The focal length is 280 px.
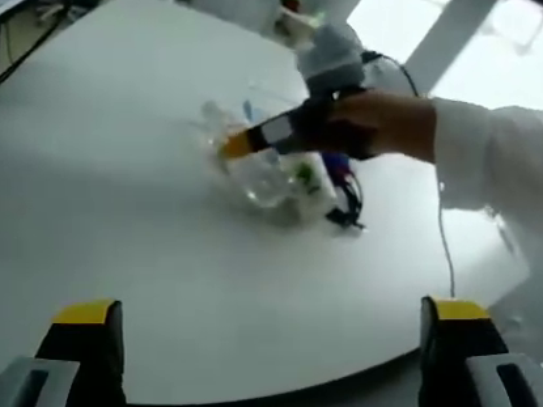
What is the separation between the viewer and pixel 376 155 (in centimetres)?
27.9

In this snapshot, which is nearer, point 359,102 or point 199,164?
point 359,102

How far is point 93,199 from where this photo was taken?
0.762 ft

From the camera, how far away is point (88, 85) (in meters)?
0.322

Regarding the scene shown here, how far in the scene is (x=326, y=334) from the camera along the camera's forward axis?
27.1cm

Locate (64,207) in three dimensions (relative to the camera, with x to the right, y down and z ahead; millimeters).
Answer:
(-194, 7, 209)

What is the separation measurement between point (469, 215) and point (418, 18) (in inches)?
126.59

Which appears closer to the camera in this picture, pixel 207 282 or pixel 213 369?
pixel 213 369

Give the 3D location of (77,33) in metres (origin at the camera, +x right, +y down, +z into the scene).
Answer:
(-0.406, -0.348, 0.393)

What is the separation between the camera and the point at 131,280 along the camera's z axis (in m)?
0.208

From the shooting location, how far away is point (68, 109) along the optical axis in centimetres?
27.7

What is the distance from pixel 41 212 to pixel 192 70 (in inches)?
16.72

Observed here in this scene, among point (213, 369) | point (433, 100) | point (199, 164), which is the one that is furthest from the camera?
point (199, 164)

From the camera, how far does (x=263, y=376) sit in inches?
8.27

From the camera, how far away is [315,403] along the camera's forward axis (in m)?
0.212

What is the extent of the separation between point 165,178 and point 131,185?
4.3 centimetres

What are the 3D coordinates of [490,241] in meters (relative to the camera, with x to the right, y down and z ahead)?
(0.898, 0.173, 0.877)

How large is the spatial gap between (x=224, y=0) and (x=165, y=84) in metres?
1.085

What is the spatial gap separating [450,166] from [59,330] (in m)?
0.302

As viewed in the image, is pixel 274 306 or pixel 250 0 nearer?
pixel 274 306

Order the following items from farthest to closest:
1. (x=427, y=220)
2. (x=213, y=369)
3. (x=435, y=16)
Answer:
(x=435, y=16) → (x=427, y=220) → (x=213, y=369)

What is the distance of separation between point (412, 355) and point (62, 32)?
33.46 inches

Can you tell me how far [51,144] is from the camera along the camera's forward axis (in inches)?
9.26
